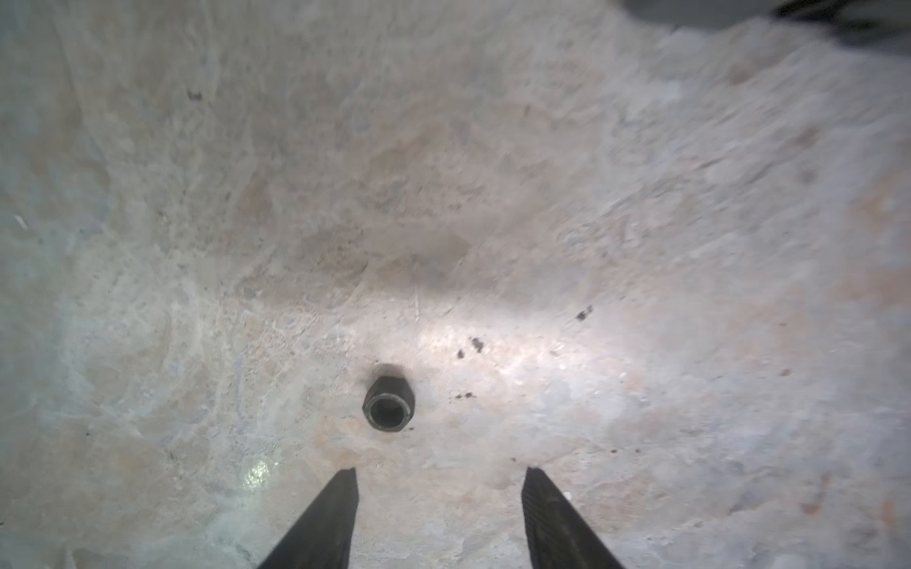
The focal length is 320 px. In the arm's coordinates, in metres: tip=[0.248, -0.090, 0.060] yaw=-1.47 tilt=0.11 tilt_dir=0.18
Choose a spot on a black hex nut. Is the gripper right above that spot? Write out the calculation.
Black hex nut: pixel (390, 398)
Spot straight below the gripper: (437, 374)
Gap right in the picture ≈ -0.021 m
Gap up in the picture ≈ -0.004 m
Picture right, in the arm's axes = (cos(yaw), sin(yaw)) = (cos(-1.47), sin(-1.47)) = (0.101, -0.995)
Picture up, in the arm's axes = (-sin(yaw), cos(yaw)) = (0.995, 0.101)
Move = gap right × picture right + gap up × picture up = -0.021 × (0.101, -0.995) + (-0.004) × (0.995, 0.101) = (-0.006, 0.020) m
Goal = tip + move = (0.248, -0.090) + (-0.006, 0.020) = (0.242, -0.070) m
Length of the move = √((-0.006)² + 0.020²) = 0.021 m
Lined up (within 0.02 m)? 0.021 ≥ 0.02, so no
